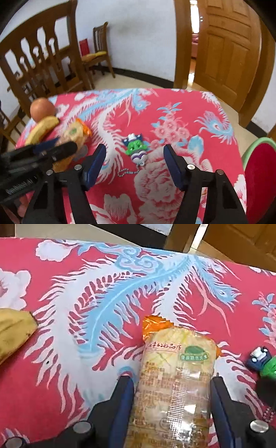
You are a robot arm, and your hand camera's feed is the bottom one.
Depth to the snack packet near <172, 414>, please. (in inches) roughly 4.1 in
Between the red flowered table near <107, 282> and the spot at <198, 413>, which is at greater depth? the red flowered table near <107, 282>
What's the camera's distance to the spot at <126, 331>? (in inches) roughly 7.0 in
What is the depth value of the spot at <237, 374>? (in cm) roughly 17.3 cm
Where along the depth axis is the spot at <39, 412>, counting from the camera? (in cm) roughly 12.4 cm
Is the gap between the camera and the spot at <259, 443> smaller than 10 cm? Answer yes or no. yes
